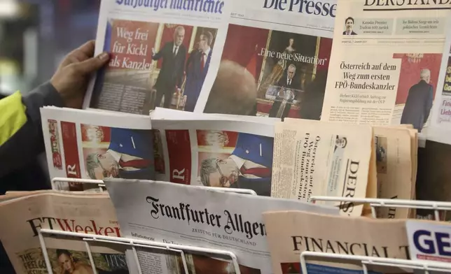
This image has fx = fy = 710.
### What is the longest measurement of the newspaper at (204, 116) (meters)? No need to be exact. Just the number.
0.3

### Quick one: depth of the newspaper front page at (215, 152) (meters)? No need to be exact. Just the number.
1.7

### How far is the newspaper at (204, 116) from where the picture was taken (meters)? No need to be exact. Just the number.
1.7

